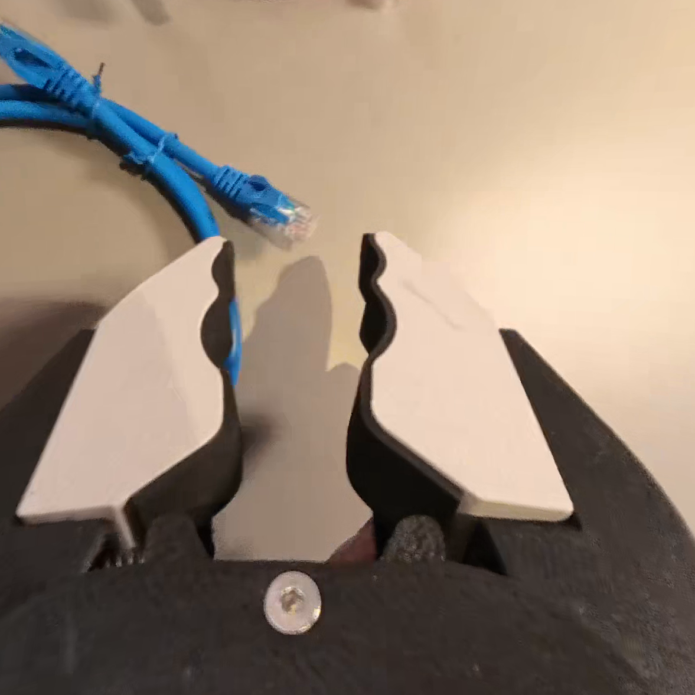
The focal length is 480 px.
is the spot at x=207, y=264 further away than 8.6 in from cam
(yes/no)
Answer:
no
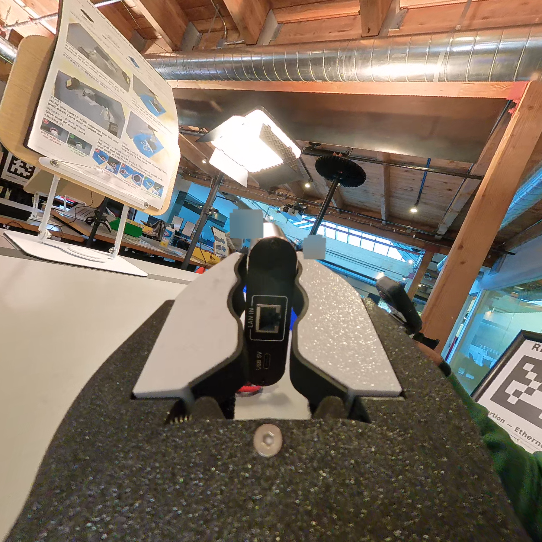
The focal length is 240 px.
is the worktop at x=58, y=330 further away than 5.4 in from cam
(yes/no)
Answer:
yes
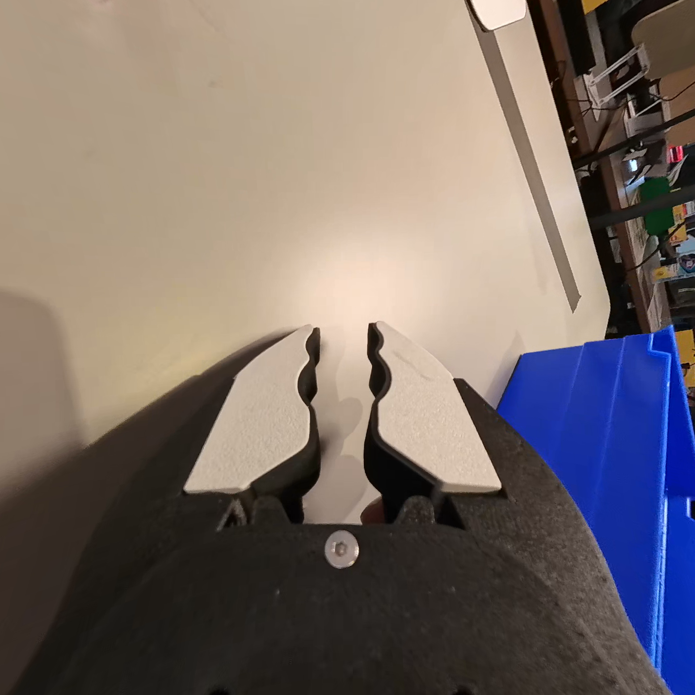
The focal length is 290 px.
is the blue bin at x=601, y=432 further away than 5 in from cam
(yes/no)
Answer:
yes
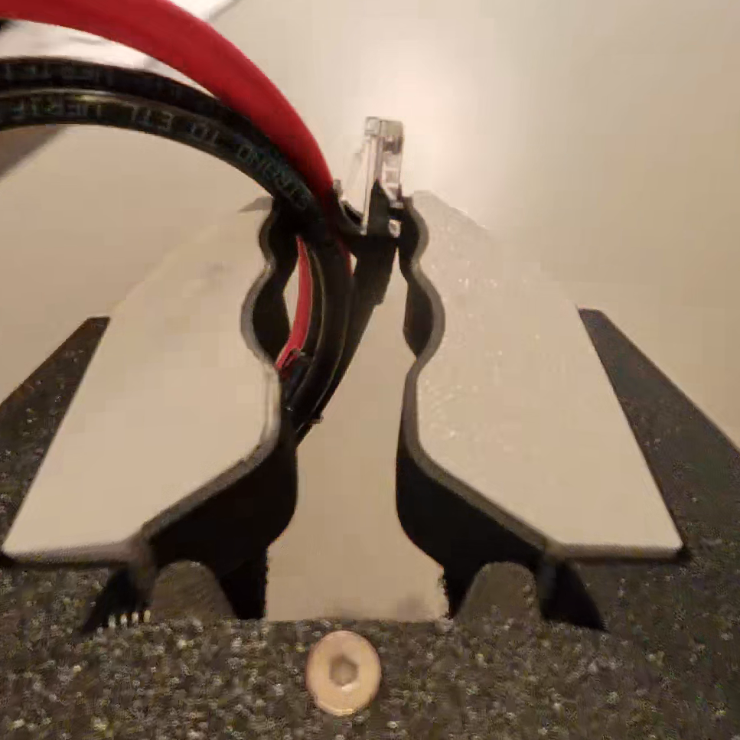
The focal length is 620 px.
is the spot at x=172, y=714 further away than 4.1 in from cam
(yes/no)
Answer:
no
